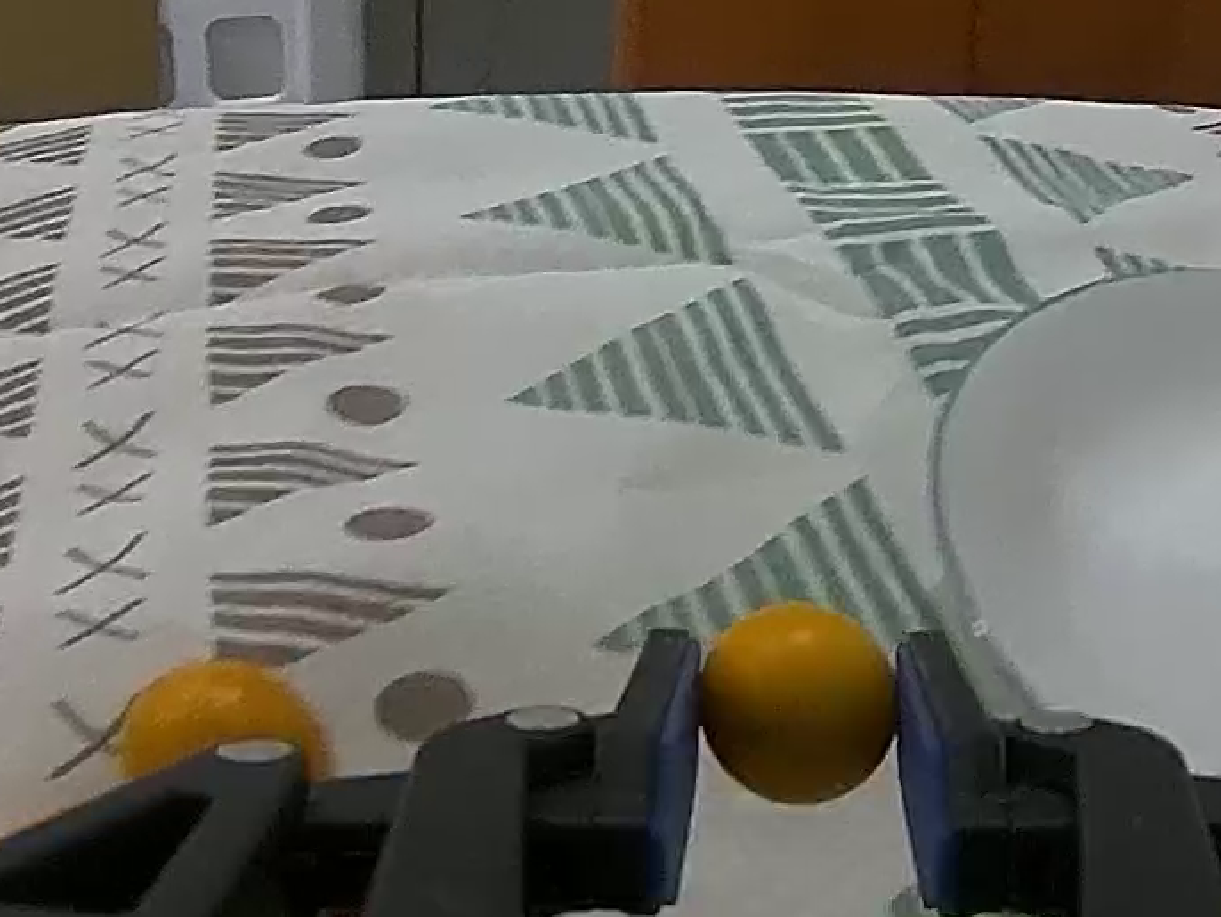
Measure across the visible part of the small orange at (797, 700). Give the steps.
Real size ≈ 2.2 cm
Edges: (797, 602), (797, 803)
Size in the image = 803 − 602 = 201 px
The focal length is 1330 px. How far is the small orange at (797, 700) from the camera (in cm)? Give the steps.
Distance = focal length × real size ÷ size in the image = 1330 × 2.2 ÷ 201 = 14.6 cm
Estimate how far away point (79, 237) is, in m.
0.35
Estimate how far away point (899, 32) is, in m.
0.73
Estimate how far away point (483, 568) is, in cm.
26.5
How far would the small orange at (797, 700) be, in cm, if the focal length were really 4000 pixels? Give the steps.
Distance = focal length × real size ÷ size in the image = 4000 × 2.2 ÷ 201 = 43.8 cm
